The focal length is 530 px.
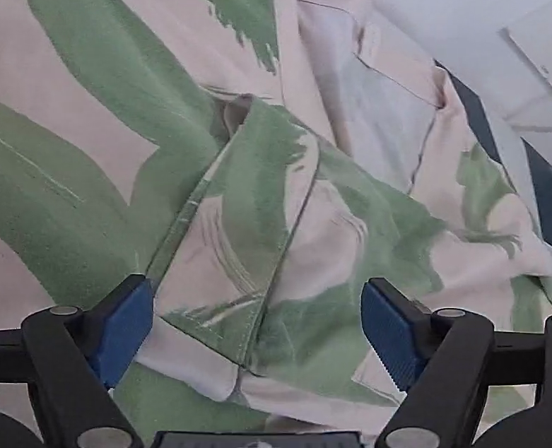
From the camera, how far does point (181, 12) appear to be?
21.8cm

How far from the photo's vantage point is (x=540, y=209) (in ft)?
1.66

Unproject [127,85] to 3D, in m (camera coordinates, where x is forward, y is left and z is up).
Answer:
(0.177, 0.052, 0.048)

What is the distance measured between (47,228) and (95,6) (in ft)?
0.26

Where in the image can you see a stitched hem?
(248, 232)

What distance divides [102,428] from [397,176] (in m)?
0.28

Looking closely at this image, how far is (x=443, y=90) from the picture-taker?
385 millimetres

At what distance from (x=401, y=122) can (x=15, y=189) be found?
259 millimetres

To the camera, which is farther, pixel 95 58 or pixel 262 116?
pixel 262 116

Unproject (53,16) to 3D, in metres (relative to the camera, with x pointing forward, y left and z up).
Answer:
(0.159, 0.076, 0.070)

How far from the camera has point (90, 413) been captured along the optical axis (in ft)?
0.22

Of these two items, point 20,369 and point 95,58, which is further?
point 95,58

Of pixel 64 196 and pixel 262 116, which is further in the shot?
pixel 262 116

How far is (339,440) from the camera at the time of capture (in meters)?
0.06

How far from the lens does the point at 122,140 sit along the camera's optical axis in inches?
6.85

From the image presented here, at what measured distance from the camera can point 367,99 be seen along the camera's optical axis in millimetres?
316

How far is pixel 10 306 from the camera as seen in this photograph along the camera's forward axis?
135mm

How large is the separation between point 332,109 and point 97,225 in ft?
0.53
